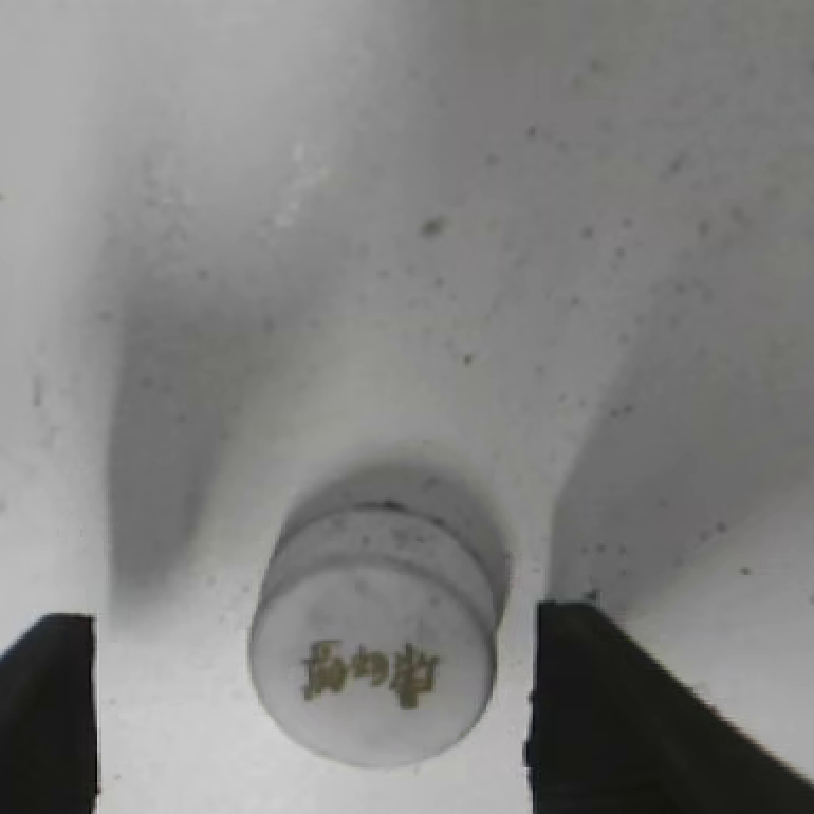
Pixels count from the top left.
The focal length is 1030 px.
(1) Do you know how wide the cap is?
[a] 4.8 cm
[b] 2.7 cm
Solution: [b]
(2) At what distance from the camera does the cap appear?
[a] 3.0 cm
[b] 5.8 cm
[c] 11.2 cm
Solution: [c]
